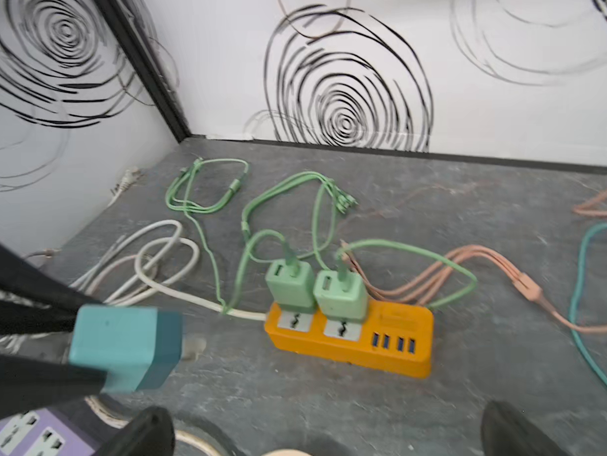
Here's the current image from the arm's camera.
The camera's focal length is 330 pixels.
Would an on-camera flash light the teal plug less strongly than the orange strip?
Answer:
no
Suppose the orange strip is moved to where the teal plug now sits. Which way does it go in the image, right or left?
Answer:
left
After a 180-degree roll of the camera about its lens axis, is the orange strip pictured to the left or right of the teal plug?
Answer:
left
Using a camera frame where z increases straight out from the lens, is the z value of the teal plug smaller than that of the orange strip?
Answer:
yes
